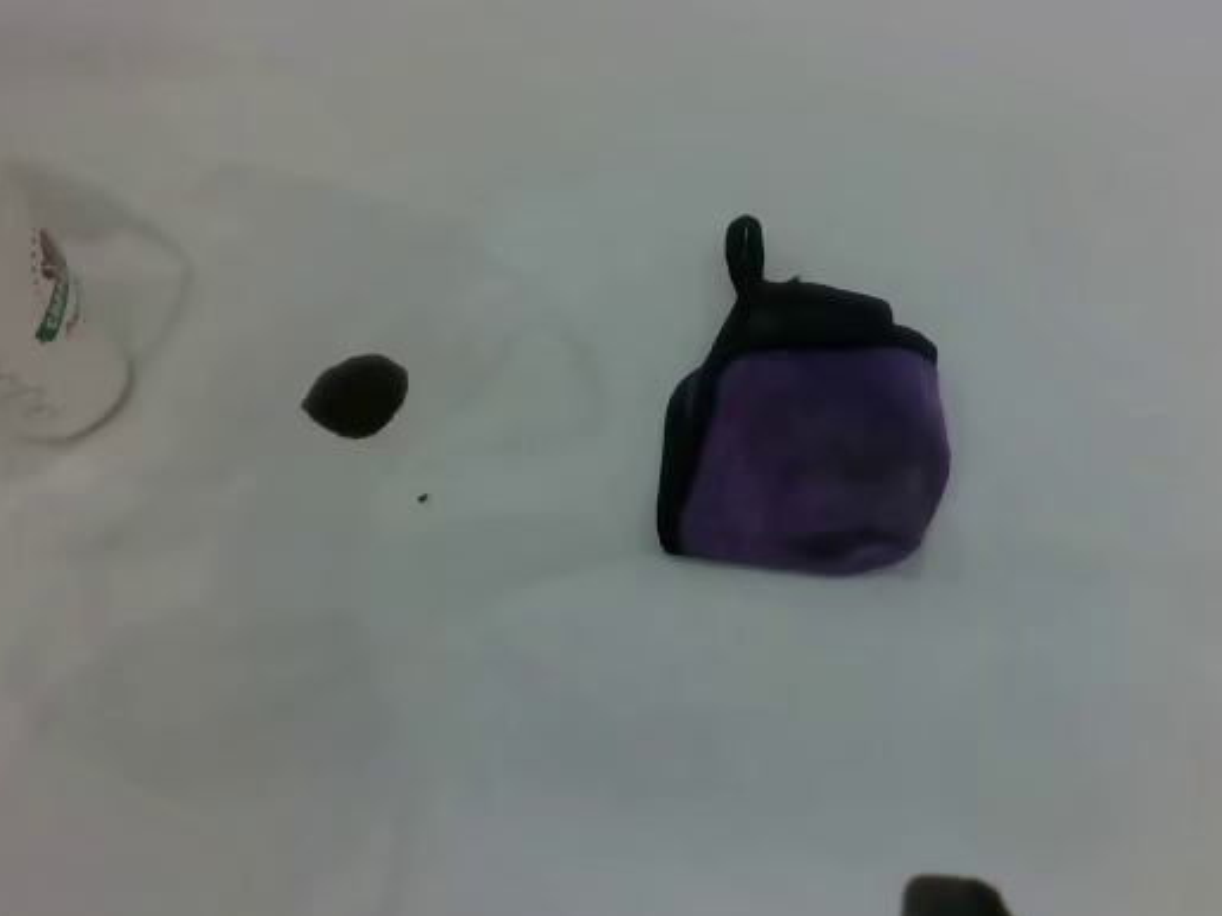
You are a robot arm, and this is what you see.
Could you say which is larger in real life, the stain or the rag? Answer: the rag
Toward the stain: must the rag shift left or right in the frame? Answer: left
